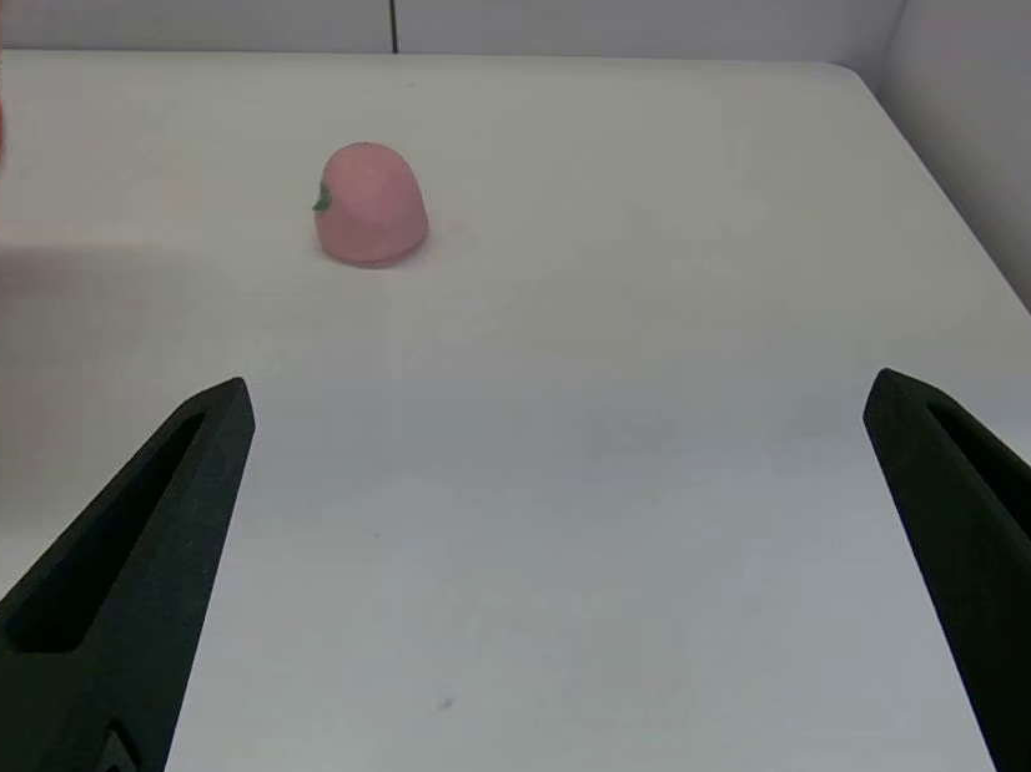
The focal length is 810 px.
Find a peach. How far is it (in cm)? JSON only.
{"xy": [370, 205], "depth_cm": 43.7}
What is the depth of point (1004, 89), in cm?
51.4
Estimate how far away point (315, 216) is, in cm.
45.6
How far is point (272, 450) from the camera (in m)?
0.354
